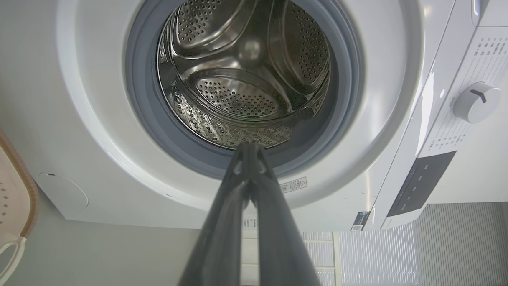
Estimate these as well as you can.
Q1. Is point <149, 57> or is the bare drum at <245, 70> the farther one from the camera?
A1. Looks like the bare drum at <245, 70>.

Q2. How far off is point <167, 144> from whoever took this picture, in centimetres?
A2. 36 cm from the camera.

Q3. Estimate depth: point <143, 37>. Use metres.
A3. Maybe 0.27 m.

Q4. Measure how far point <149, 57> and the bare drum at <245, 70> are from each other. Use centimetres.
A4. It comes to 40 cm.

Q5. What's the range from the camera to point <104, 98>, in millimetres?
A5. 320 mm from the camera.

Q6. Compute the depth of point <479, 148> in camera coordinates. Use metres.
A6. Estimated at 0.35 m.

